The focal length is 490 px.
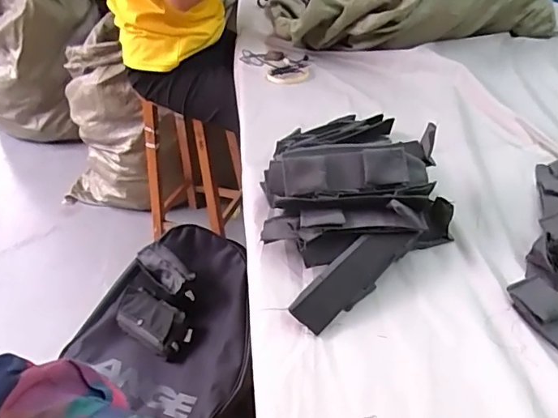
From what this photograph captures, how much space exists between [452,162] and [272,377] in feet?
1.588

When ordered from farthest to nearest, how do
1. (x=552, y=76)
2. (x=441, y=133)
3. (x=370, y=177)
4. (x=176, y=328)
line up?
1. (x=552, y=76)
2. (x=176, y=328)
3. (x=441, y=133)
4. (x=370, y=177)

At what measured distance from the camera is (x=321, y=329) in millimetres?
502

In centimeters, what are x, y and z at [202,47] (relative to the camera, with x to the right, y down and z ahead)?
(-19.9, -42.1, 129.0)

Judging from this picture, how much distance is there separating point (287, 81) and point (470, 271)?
0.640 meters

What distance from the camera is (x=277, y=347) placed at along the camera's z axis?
508 millimetres

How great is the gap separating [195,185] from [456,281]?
1.371 metres

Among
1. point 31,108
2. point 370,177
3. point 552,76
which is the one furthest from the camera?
point 31,108

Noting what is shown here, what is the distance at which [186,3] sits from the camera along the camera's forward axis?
138.7 centimetres

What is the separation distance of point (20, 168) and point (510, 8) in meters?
2.241

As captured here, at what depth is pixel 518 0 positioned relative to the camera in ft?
3.849

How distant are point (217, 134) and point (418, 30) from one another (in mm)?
761

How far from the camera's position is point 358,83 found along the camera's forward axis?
103.6 cm

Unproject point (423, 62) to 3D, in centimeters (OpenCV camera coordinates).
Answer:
(30.0, -30.3, 100.5)

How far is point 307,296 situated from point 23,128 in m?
2.215

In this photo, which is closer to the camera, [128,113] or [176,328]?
[176,328]

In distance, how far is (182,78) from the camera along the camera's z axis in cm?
129.4

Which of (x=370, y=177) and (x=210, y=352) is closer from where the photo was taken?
(x=370, y=177)

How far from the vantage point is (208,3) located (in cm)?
138.0

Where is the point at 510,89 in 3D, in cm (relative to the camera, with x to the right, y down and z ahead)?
(49.2, -25.4, 102.4)

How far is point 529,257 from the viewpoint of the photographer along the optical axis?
0.576 metres

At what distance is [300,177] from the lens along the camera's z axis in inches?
23.39

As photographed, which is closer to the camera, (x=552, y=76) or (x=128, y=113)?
(x=552, y=76)
